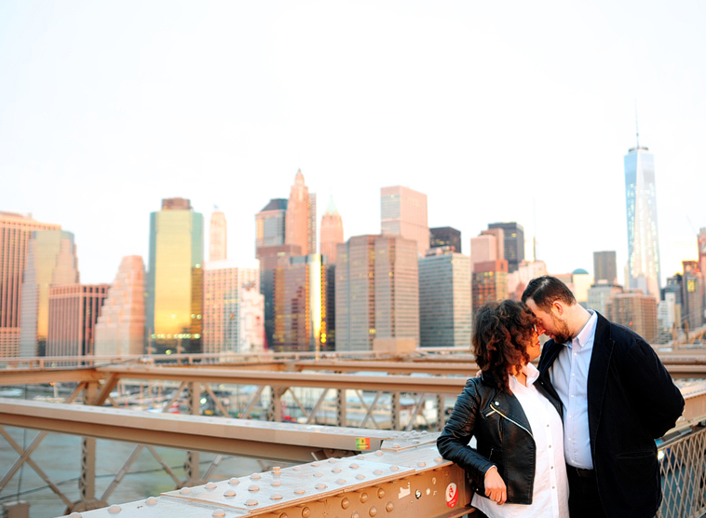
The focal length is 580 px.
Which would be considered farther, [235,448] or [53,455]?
[53,455]

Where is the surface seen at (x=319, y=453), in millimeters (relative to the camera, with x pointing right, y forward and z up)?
(-247, 4376, -1457)

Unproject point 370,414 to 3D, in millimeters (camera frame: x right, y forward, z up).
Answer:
(573, 19404, -5160)

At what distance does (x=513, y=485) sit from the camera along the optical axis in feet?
8.26

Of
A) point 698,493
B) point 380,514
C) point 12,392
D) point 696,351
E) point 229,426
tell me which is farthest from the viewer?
point 12,392

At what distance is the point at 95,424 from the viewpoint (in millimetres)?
6493

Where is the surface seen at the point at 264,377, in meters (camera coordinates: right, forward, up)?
(-1.79, 11.86, -2.42)

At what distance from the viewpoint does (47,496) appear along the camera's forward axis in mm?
43233

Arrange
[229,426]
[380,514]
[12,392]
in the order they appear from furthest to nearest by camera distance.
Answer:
[12,392], [229,426], [380,514]

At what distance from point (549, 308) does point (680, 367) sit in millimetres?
11022

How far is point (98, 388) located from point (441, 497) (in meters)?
14.9

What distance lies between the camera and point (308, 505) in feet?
6.83

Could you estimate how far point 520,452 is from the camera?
254cm

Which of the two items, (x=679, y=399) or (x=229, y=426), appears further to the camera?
(x=229, y=426)

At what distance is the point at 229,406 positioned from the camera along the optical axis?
7881 centimetres

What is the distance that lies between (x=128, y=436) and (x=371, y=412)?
45.1 feet

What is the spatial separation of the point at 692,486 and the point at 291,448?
4482 millimetres

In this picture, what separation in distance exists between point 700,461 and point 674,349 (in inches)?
1051

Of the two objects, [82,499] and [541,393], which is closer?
[541,393]

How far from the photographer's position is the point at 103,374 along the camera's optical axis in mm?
14996

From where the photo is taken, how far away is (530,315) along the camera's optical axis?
2625 millimetres

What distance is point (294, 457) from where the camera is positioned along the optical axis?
4574mm

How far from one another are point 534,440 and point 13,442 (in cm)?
1202
